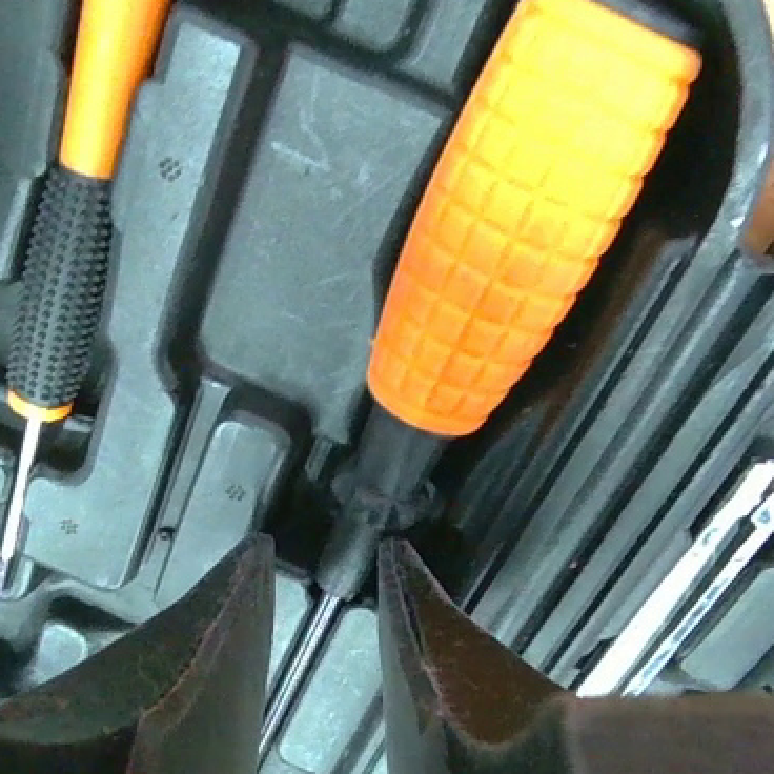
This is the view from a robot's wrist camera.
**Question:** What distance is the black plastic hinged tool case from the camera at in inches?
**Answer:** around 4.7 inches

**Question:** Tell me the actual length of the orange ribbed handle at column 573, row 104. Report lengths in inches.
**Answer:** around 2.4 inches

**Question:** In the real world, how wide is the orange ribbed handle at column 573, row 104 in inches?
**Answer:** around 1.0 inches

